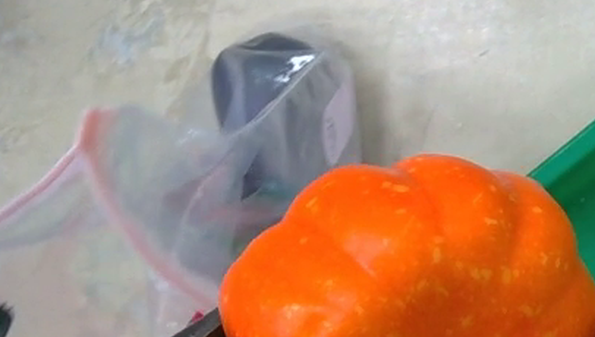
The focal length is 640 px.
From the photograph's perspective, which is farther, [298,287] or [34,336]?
[34,336]

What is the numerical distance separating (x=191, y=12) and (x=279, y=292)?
41.6 centimetres

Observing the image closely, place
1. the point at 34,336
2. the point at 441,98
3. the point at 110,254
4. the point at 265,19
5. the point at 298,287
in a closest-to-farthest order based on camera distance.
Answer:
1. the point at 298,287
2. the point at 441,98
3. the point at 265,19
4. the point at 110,254
5. the point at 34,336

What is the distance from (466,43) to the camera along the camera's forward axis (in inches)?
15.23

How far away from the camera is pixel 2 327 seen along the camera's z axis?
0.684 feet

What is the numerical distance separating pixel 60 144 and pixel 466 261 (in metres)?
0.501

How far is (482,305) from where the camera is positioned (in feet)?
0.359

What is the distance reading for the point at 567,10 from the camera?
0.355 meters

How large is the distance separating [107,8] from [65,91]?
76 millimetres

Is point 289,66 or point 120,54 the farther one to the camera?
point 120,54

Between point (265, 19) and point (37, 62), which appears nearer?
point (265, 19)

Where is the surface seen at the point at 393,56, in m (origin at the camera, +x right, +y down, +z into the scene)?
(0.062, -0.072, 0.412)

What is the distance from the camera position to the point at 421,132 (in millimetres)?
399

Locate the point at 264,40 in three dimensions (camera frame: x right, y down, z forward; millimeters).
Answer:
(-17, -72, 381)

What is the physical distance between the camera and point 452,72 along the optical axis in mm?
390

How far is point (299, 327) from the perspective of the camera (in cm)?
10.5

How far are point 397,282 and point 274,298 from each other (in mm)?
21

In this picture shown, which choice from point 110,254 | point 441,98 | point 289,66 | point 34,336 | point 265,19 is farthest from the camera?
point 34,336

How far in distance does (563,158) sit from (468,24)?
0.129 meters

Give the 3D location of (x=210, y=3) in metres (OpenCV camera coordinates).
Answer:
(-0.059, -0.117, 0.490)

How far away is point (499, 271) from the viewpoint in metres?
0.110

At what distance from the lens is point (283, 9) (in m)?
0.457

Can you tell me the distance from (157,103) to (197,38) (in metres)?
0.058
